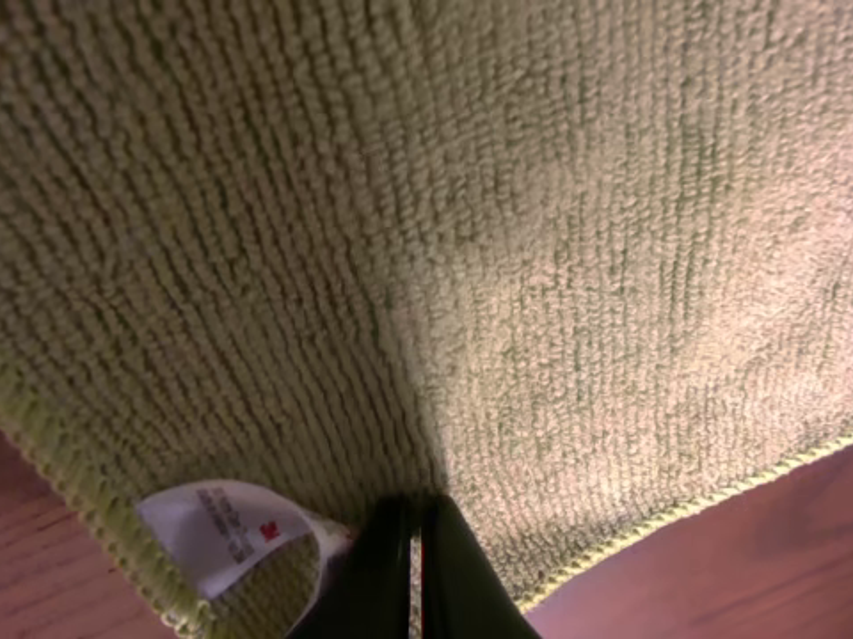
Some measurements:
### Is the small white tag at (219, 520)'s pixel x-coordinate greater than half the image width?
no

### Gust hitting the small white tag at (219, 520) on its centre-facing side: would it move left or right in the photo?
left

